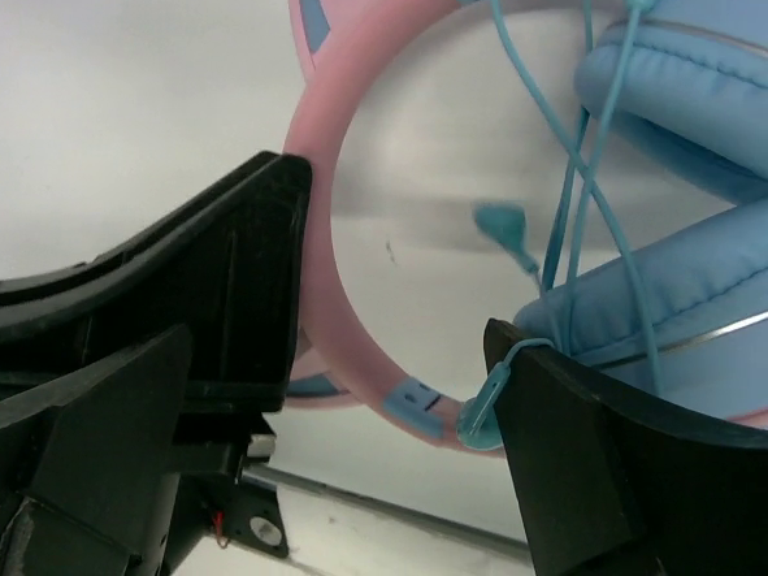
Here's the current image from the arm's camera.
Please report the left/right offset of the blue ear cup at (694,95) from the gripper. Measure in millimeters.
84 to the right
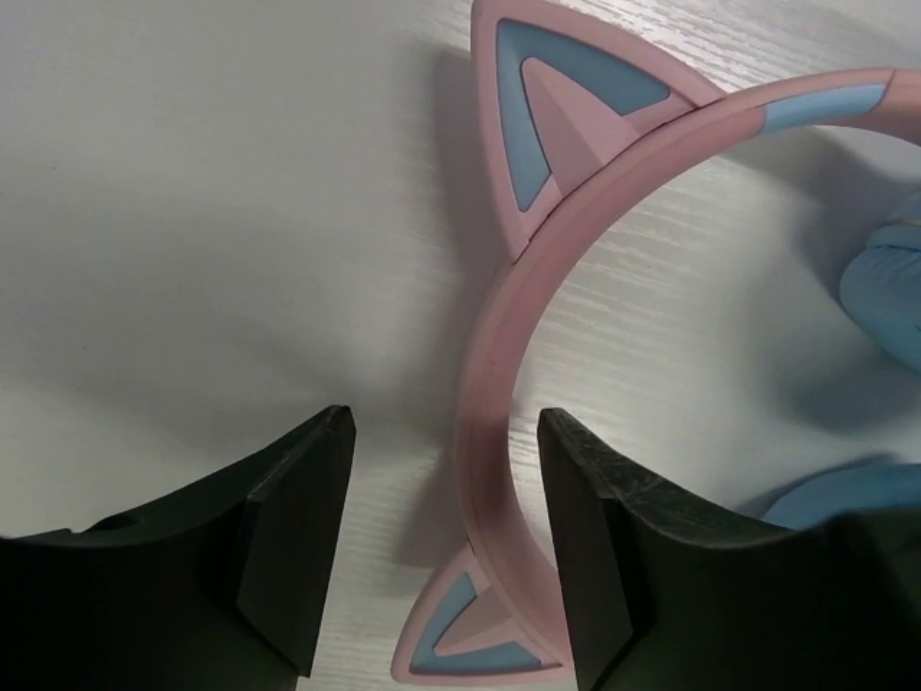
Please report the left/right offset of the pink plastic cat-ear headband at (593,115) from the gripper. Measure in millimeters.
31 to the right
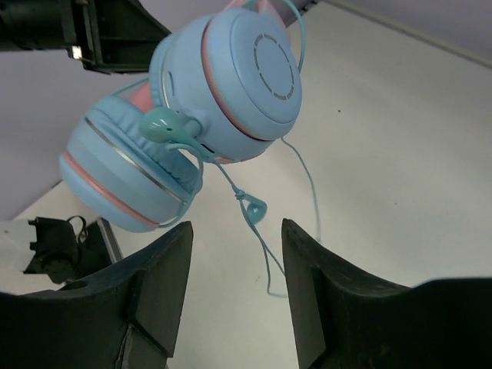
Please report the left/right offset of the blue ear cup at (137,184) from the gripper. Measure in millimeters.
50 to the left
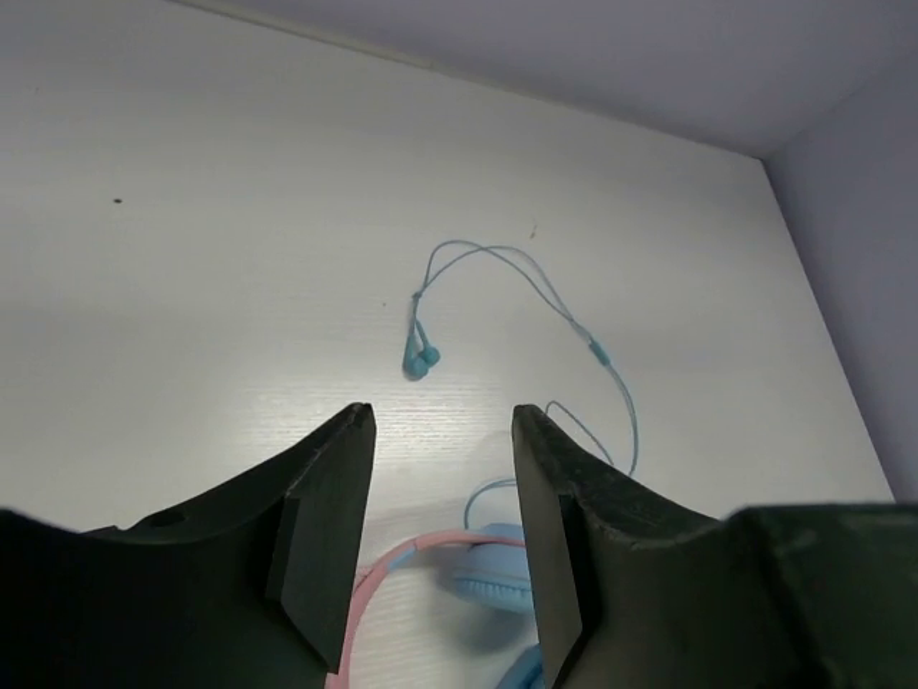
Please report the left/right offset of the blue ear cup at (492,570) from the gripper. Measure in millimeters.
25 to the right
